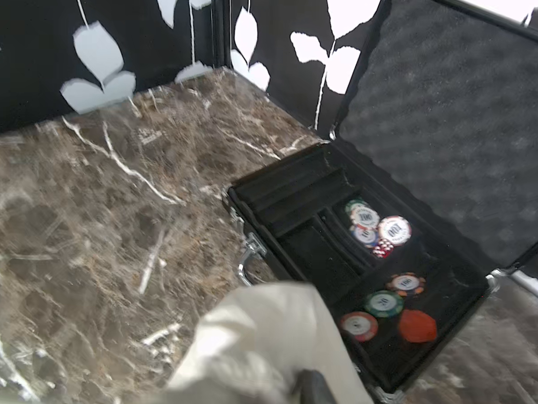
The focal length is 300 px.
how far left-right is the black case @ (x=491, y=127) relative to the hand Answer: 0.243 meters right
What's the along-axis gap between the gripper tips and the black case? Answer: 0.269 meters
Check the wrist cam and decide if the hand goes up or down to aim at the black case. Answer: up
